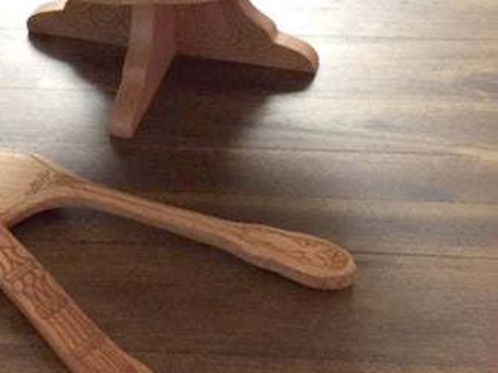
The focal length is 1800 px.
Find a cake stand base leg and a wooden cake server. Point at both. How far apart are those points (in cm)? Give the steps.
Cake stand base leg: pixel (173, 40), depth ≈ 113.0 cm
Wooden cake server: pixel (65, 188), depth ≈ 99.2 cm
Difference in the image plane ≈ 10.6 cm
Depth difference = 113.0 - 99.2 = 13.8 cm
Straight-line distance = √(difference in the image plane² + depth difference²) = √(10.6² + 13.8²) = 17.4 cm
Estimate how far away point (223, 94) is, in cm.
109.3
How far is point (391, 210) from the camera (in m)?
0.989
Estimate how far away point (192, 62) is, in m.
1.127
